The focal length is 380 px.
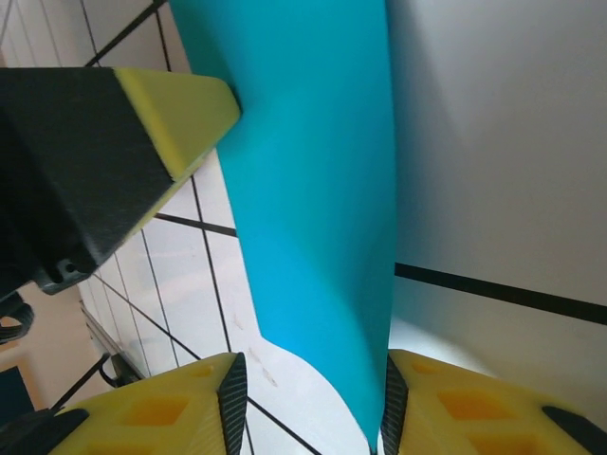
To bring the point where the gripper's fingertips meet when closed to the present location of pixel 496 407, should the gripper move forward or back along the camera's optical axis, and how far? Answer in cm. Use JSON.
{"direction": "back", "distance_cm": 2.8}

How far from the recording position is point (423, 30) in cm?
8.0

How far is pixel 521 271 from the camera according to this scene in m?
0.079

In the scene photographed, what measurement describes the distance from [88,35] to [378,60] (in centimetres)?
22.9

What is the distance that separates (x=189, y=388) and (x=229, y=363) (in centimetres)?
1.1

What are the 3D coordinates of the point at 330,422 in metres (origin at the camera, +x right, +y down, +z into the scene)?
(0.011, 0.078, 0.152)

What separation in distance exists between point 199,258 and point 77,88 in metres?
0.115

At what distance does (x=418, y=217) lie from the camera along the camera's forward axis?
9.4 cm

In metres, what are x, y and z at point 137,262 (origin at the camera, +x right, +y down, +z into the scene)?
(-0.133, 0.025, 0.300)

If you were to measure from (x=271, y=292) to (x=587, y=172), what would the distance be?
0.112m

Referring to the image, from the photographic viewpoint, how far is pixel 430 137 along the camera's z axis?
8.6 centimetres

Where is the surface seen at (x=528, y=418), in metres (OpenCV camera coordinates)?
(0.036, 0.030, 0.059)

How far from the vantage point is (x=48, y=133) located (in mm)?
103

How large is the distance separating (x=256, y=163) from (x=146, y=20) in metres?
0.100

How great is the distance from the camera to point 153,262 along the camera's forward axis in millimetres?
269

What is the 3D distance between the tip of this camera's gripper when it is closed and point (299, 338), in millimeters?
53

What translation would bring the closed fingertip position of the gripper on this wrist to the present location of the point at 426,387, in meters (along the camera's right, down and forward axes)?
(0.021, -0.005, -0.023)

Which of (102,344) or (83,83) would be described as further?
(102,344)

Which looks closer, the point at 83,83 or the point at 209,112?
the point at 83,83

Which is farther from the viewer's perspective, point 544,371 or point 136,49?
point 136,49

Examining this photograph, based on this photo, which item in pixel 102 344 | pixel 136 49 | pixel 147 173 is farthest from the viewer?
pixel 102 344

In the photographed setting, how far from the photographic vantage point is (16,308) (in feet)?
0.386

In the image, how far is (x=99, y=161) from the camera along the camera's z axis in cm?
10.8

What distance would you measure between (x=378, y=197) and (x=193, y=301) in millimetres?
167

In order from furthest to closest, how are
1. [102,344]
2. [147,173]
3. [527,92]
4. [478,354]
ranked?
1. [102,344]
2. [147,173]
3. [478,354]
4. [527,92]

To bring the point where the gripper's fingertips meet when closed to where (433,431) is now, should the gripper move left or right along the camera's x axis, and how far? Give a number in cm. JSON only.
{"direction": "right", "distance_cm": 1.8}

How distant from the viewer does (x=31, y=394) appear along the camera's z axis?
626mm
